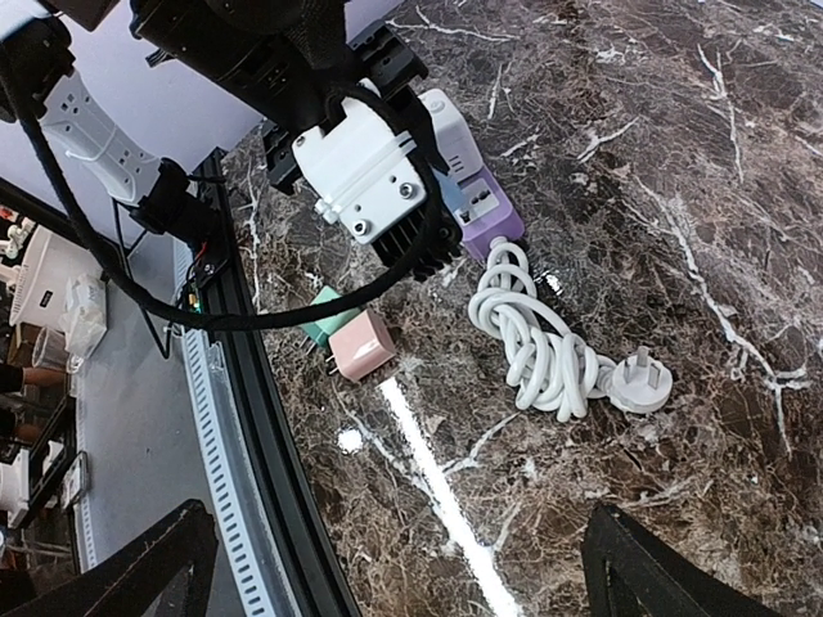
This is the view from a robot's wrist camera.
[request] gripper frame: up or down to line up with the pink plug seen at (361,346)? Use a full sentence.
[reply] To aim directly at the pink plug seen at (361,346), the end effector must shift, in its own frame, down.
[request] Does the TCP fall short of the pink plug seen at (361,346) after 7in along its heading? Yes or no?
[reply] Yes
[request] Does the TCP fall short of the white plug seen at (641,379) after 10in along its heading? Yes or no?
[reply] No
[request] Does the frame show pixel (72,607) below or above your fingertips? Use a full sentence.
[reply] In the frame, pixel (72,607) is below the fingertips.
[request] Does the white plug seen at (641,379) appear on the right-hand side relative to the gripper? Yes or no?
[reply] Yes
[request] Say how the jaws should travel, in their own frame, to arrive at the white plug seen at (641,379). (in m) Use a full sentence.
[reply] The fingertips will meet the white plug seen at (641,379) after a gripper-frame move of 0.131m to the right, 0.040m down and 0.116m forward.
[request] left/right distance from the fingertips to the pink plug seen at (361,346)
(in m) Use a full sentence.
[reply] The arm's lateral step to align the jaws with the pink plug seen at (361,346) is 0.030m to the left.
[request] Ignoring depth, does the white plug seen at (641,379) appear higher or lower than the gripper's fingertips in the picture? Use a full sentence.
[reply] The white plug seen at (641,379) is higher in the picture.
